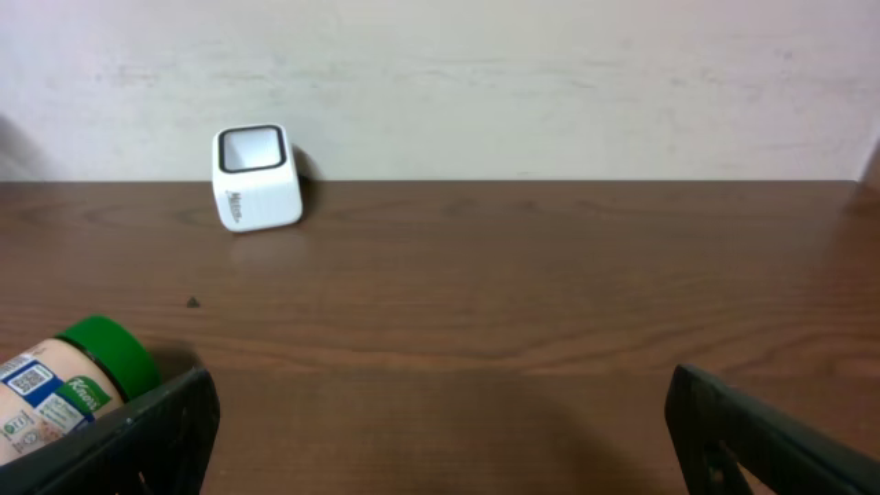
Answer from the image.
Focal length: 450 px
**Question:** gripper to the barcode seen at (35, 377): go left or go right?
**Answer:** left

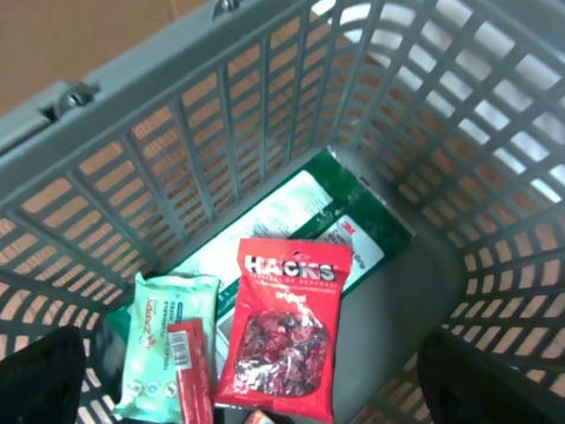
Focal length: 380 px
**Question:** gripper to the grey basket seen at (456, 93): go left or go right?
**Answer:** right

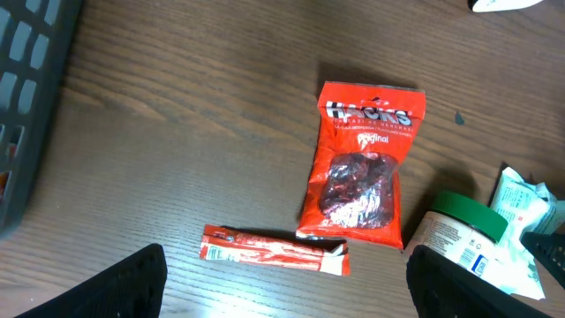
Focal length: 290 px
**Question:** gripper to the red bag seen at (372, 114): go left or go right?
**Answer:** right

